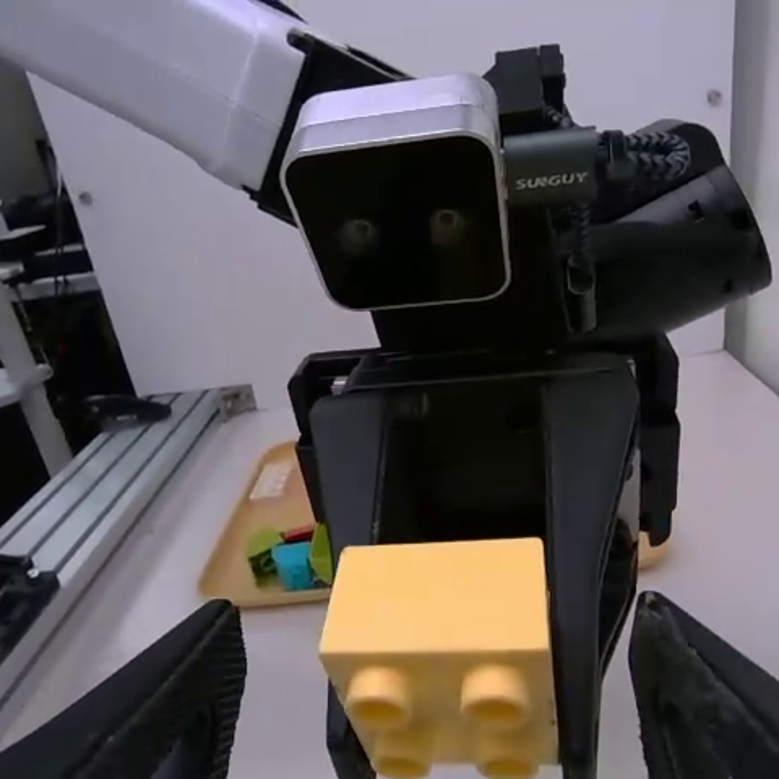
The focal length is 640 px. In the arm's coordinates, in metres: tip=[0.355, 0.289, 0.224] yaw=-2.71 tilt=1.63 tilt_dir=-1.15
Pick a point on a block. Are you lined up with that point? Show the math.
Block: at (437, 601)
Where the gripper would land if it went straight down: (435, 630)
Error right in the image ≈ 0.000 m
Error up in the image ≈ -0.001 m
Image right, in the arm's axes = (cos(yaw), sin(yaw)) = (cos(-2.71), sin(-2.71)) = (-0.908, -0.418)
Image up, in the arm's axes = (-sin(yaw), cos(yaw)) = (0.418, -0.908)
Move = error right * image right + error up * image up = 0.000 * (-0.908, -0.418) + (-0.001) * (0.418, -0.908) = (0.000, 0.001) m
Target = tip + move = (0.355, 0.289) + (0.000, 0.001) = (0.355, 0.290) m
Length of the move = sqrt(0.000^2 + 0.001^2) = 0.001 m
Lined up (within 0.02 m)? 0.001 < 0.02, so yes
